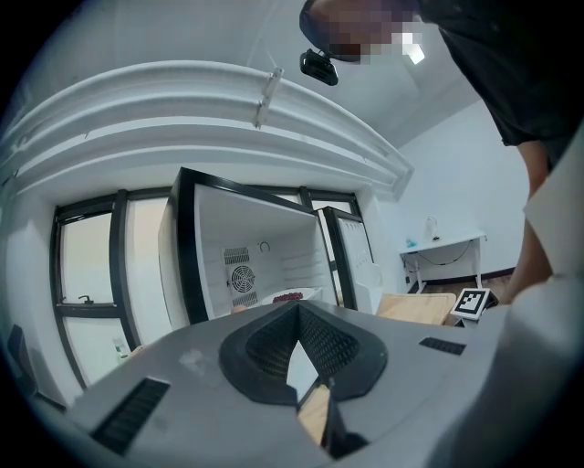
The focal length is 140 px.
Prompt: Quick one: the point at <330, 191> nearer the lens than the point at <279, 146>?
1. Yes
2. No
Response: 2.

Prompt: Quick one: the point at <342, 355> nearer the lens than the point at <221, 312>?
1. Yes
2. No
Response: 1.

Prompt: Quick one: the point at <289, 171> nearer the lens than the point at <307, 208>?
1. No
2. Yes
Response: 1.

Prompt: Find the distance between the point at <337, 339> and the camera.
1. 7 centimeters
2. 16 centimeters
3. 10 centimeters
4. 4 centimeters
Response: 1.

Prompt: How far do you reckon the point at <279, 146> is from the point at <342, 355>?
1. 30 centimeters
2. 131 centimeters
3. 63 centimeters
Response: 2.

